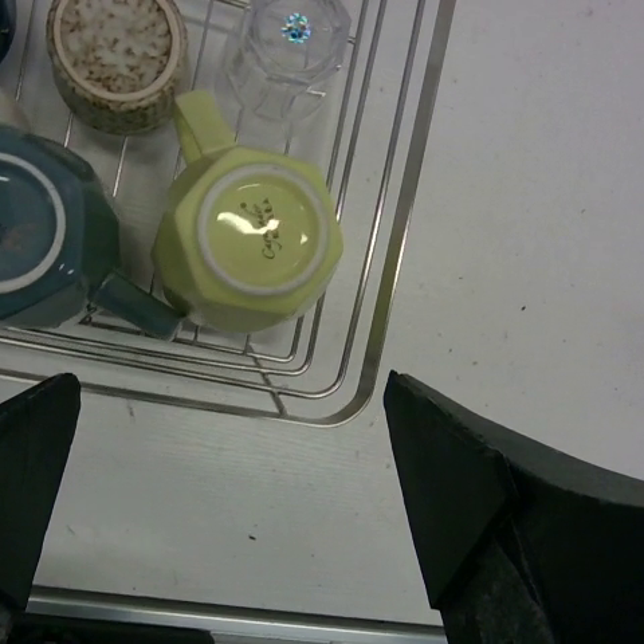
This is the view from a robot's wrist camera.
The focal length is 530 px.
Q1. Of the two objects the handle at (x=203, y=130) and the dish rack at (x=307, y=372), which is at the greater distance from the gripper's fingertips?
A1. The dish rack.

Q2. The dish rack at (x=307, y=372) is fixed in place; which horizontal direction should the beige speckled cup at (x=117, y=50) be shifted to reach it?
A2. Right.

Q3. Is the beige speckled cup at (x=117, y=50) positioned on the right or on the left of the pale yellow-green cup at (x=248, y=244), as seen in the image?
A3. Left.

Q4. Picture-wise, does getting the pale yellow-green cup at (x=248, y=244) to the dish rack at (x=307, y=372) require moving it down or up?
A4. Down.

